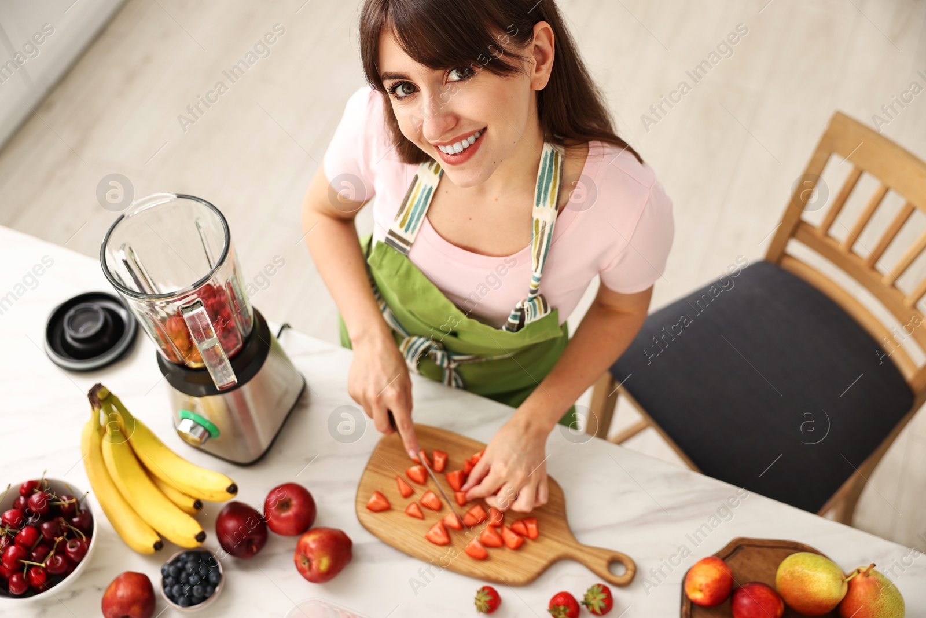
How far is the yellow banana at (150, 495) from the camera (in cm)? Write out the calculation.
Edge pixels: (103, 437), (195, 547)
Actual size ~ 22.8 cm
Size in the image = sqrt((195 - 103)**2 + (547 - 437)**2) = 143 px
Focal length ~ 710 px
Distance from the camera = focal length * actual size / size in the image = 710 * 22.8 / 143 = 113.2 cm
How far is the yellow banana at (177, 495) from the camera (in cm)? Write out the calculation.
Edge pixels: (147, 474), (202, 506)
Actual size ~ 10.3 cm
Size in the image = sqrt((202 - 147)**2 + (506 - 474)**2) = 64 px
Distance from the camera = focal length * actual size / size in the image = 710 * 10.3 / 64 = 114.3 cm
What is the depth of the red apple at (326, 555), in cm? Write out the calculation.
Edge pixels: (294, 555), (352, 555)
Actual size ~ 8.9 cm
Size in the image = 352 - 294 = 58 px
Distance from the camera = focal length * actual size / size in the image = 710 * 8.9 / 58 = 108.9 cm
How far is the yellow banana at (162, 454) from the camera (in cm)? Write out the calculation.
Edge pixels: (88, 394), (230, 499)
Actual size ~ 28.3 cm
Size in the image = sqrt((230 - 88)**2 + (499 - 394)**2) = 177 px
Distance from the camera = focal length * actual size / size in the image = 710 * 28.3 / 177 = 113.5 cm
